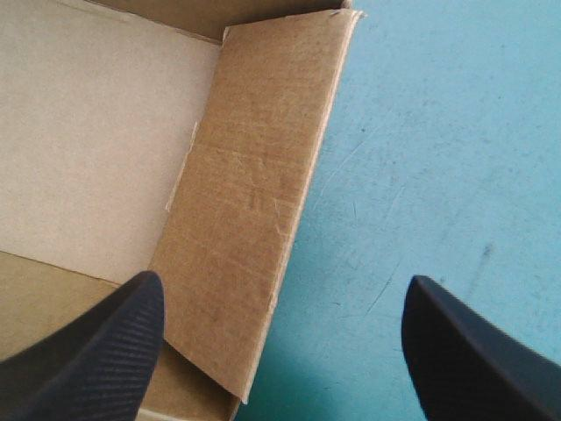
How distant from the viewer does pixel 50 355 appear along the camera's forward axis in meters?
0.077

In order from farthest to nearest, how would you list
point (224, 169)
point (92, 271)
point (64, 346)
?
point (92, 271) → point (224, 169) → point (64, 346)

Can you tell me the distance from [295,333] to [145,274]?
196mm

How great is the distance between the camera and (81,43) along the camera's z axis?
0.951 feet

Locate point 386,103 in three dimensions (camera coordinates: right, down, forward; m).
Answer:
(0.074, -0.061, 0.302)

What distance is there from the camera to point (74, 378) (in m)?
0.073

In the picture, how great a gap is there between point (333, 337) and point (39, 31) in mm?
283

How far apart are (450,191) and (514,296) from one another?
0.084 metres

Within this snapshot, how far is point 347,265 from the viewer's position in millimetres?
295

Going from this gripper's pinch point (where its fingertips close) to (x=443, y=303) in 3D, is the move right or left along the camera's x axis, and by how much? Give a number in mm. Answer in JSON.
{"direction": "right", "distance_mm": 37}

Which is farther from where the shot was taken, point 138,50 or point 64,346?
point 138,50

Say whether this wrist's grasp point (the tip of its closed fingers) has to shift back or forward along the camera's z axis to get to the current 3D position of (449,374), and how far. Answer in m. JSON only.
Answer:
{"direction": "back", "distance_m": 0.028}

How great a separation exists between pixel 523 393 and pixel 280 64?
181 mm

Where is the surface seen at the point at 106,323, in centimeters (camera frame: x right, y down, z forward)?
(-3.5, 2.7, 8.9)

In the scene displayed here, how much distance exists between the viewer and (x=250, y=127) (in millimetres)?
221

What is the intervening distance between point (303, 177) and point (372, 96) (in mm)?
145

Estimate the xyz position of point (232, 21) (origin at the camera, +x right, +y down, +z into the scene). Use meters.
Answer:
(-0.028, -0.102, 0.263)

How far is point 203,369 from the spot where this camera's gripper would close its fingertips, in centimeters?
8.9

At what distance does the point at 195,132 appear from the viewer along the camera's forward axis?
0.939ft

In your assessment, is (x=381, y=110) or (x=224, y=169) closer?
(x=224, y=169)

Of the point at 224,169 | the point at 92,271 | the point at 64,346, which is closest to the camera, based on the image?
the point at 64,346

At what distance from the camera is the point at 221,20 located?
0.266 meters

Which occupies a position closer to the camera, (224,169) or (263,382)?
(224,169)

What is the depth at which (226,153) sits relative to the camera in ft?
0.754

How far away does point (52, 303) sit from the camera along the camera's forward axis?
0.234 m

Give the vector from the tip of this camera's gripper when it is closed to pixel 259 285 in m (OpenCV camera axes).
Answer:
(-0.010, 0.008, 0.059)

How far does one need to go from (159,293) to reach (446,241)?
235 mm
